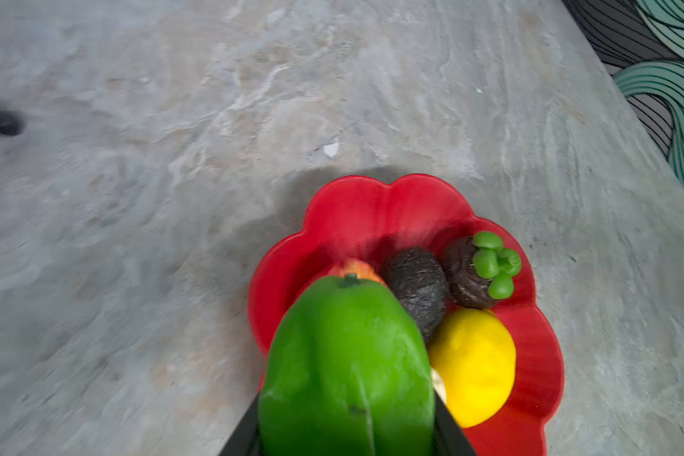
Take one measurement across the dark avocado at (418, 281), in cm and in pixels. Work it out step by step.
True size ≈ 6.0 cm
Edge pixels: (398, 251), (442, 317)
Size in the image = √((442 - 398)² + (317 - 251)²) = 79 px
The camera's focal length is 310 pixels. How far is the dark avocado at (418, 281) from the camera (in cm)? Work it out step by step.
Distance = focal length · true size / size in the image = 310 · 6.0 / 79 = 23.5 cm
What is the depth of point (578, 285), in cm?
35.5
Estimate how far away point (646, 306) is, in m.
0.373
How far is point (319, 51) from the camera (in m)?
0.372
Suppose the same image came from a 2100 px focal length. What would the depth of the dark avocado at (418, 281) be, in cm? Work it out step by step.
Distance = focal length · true size / size in the image = 2100 · 6.0 / 79 = 159.5 cm
